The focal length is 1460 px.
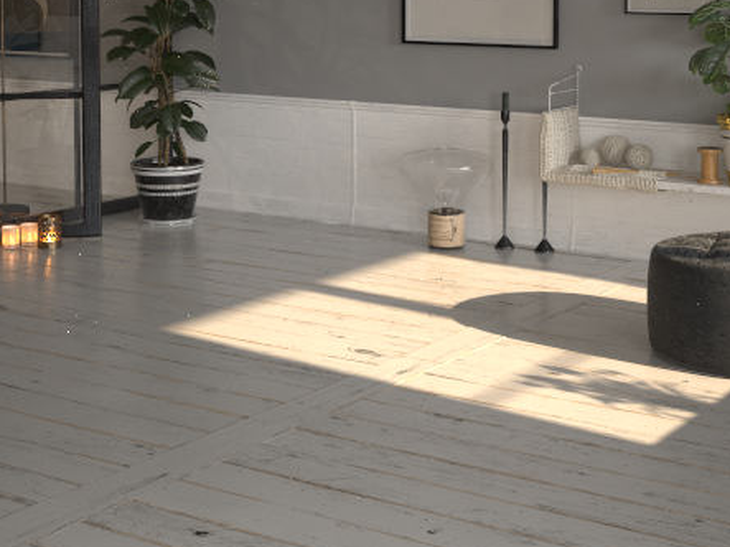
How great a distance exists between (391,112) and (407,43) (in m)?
0.35

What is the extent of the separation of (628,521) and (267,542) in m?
0.82

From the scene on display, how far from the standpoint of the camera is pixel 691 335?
4.53 meters

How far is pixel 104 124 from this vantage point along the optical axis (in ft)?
23.9

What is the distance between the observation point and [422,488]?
11.9 ft

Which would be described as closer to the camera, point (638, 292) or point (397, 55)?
point (638, 292)

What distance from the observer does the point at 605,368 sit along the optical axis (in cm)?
463

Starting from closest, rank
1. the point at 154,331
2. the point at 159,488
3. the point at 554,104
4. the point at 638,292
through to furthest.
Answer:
1. the point at 159,488
2. the point at 154,331
3. the point at 638,292
4. the point at 554,104

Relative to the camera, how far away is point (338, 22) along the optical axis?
6.95 m

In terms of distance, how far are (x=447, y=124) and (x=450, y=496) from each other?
3354 mm

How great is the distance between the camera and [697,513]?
136 inches

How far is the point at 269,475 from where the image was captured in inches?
147

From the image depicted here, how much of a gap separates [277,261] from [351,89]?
3.75 feet

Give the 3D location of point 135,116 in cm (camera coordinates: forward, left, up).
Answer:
(700, 110, 75)

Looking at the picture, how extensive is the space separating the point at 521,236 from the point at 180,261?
1515mm

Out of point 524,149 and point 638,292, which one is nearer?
point 638,292

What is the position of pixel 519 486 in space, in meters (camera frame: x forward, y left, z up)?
(3.64, -0.38, -0.51)

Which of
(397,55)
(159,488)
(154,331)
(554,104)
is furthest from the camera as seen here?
(397,55)

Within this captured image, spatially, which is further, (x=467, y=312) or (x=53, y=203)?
(x=53, y=203)

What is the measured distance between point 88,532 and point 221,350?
153 centimetres

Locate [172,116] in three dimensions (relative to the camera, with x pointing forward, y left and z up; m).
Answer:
(6.85, 0.91, 0.74)

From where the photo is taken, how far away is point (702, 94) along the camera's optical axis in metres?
5.96

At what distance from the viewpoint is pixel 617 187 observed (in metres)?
5.92
